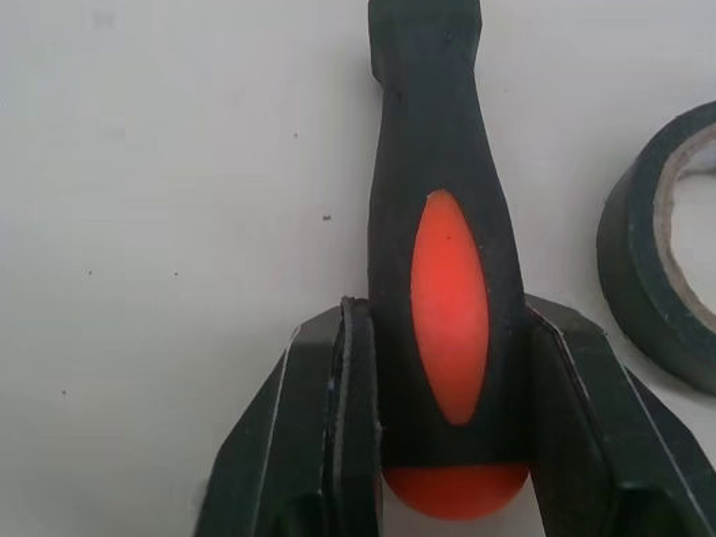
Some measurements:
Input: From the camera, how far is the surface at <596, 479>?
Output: 6cm
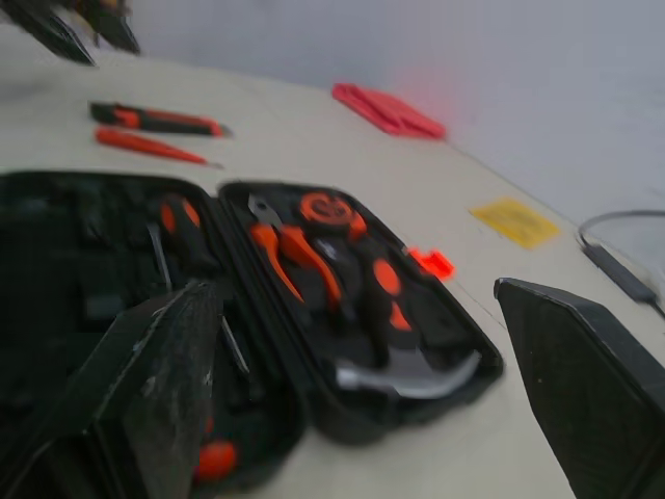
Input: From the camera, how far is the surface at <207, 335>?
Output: 9cm
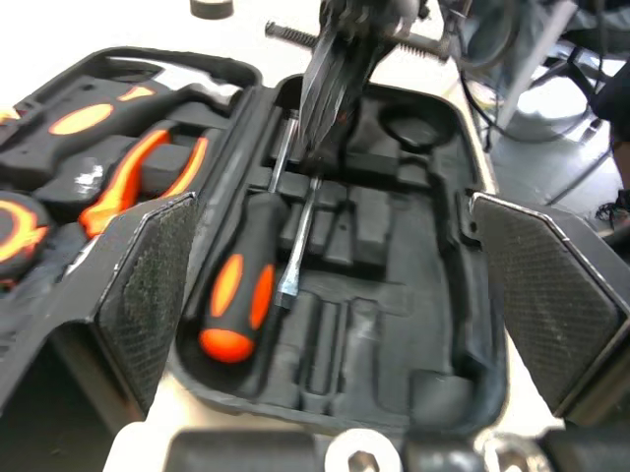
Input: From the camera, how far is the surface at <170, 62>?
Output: 28cm
